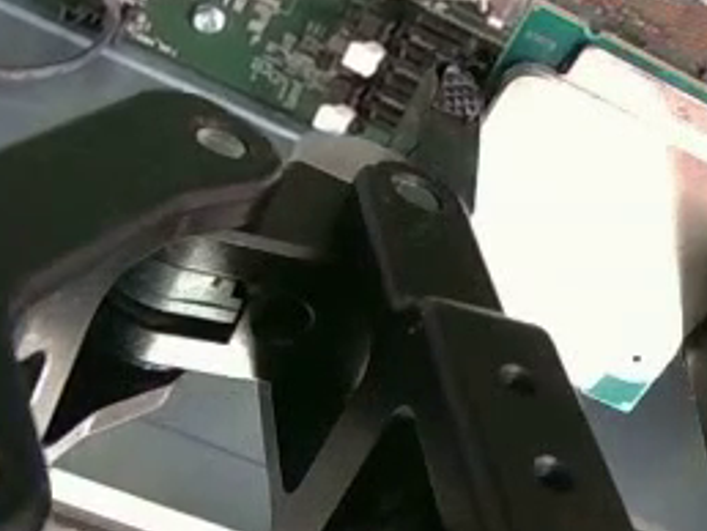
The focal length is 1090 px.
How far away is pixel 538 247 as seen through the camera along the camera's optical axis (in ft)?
0.49

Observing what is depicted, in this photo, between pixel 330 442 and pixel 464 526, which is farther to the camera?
pixel 330 442

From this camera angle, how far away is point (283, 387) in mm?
119

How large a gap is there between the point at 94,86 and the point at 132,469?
12.8 cm

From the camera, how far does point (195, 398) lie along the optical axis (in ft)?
0.72

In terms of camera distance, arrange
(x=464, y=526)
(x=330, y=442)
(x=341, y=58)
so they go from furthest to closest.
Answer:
(x=341, y=58)
(x=330, y=442)
(x=464, y=526)

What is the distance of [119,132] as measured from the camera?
0.347 ft

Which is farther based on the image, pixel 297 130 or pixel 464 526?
pixel 297 130

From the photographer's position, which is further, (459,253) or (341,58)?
(341,58)

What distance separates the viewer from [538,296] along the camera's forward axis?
15.0 centimetres

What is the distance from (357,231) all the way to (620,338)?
0.06 metres

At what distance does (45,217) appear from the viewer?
92 mm

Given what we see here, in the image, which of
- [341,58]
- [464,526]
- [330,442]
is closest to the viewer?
[464,526]

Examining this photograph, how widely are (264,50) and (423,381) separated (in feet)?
0.74

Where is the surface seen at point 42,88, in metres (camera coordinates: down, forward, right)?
(-0.043, 0.280, -0.075)

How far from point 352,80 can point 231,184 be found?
18.7cm

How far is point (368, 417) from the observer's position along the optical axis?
0.10m

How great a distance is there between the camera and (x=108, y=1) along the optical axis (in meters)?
0.29

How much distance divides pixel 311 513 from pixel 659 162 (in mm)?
73

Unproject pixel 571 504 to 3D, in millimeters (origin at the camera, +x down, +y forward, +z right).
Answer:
(18, 78, 16)

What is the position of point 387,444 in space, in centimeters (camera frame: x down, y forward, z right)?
(1.5, 9.5, 0.3)

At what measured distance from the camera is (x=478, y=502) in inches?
3.02
